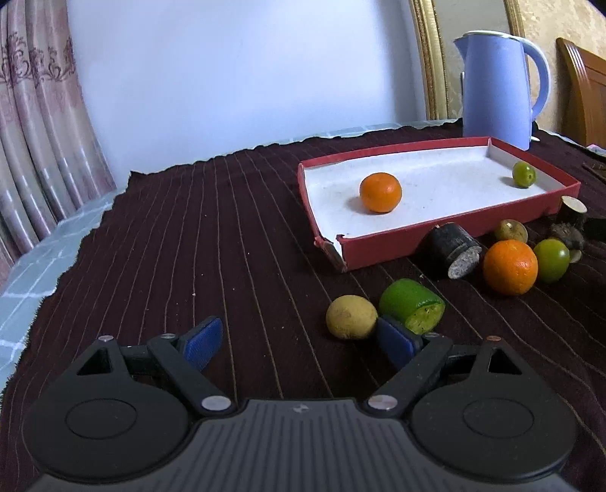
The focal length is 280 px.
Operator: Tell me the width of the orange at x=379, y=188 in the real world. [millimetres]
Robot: 43mm.
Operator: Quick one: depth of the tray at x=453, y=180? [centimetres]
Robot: 30.9cm.
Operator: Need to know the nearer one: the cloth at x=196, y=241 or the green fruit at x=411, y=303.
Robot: The green fruit.
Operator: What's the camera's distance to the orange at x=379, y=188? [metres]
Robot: 0.259m.
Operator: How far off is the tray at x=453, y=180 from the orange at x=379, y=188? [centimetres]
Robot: 12.9cm.
